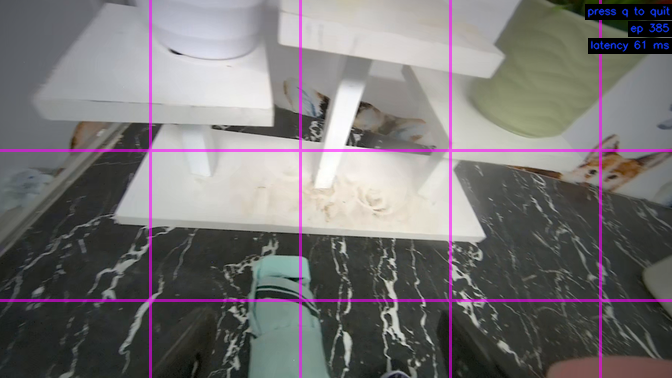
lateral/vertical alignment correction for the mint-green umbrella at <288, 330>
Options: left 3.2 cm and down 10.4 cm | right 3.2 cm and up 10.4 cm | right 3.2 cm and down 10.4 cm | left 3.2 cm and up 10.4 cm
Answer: left 3.2 cm and down 10.4 cm
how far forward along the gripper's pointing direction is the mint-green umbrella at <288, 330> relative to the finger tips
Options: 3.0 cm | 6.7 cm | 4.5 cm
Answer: 6.7 cm
